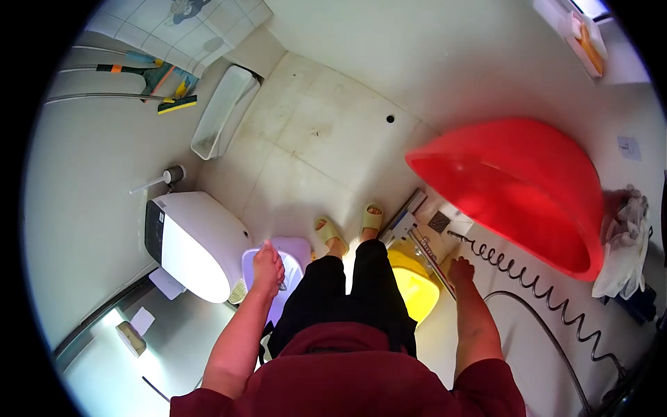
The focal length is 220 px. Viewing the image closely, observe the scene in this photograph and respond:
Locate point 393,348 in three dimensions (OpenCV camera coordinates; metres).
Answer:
(0.080, 0.251, 0.353)

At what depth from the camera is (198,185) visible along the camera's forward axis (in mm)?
1126

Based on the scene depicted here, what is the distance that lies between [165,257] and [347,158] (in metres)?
1.151

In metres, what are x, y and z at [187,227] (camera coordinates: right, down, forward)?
(-0.785, 0.047, 0.804)

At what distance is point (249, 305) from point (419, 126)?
3.526 feet

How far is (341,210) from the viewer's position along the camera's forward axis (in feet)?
3.705

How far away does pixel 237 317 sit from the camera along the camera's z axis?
33.4 cm

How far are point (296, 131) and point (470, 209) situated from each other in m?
0.958

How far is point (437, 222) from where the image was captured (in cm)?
112.5

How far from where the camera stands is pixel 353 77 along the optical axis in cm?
94.5

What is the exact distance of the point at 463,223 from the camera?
42.68 inches

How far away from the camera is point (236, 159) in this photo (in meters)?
1.078

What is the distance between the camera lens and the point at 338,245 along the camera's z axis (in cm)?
109.0

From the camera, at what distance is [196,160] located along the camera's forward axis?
1049 mm

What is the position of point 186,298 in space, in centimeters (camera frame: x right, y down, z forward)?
(-104.0, 50.3, 97.4)
